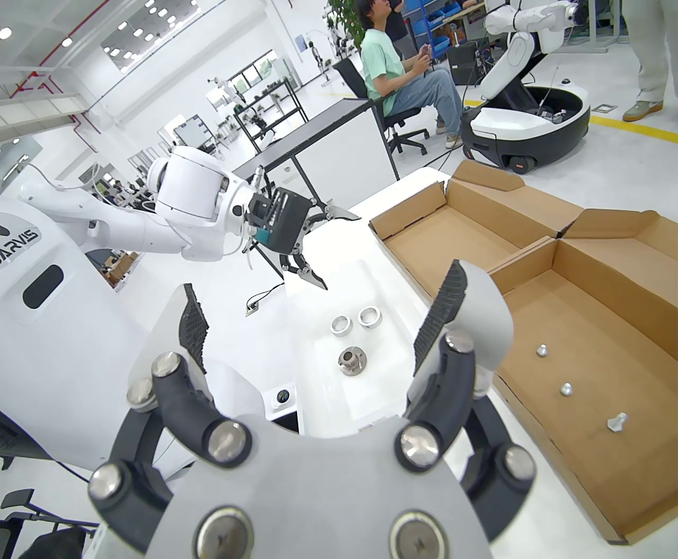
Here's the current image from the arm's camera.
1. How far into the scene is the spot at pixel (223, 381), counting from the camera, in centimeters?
50.0 centimeters.
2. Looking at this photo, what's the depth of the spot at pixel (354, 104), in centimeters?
99.0 centimeters.
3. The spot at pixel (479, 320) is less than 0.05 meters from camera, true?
No.
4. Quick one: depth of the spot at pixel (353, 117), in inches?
37.6 inches.
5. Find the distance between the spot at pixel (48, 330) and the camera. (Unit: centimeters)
28.9 centimeters.
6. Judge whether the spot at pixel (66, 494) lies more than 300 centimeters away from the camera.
No.
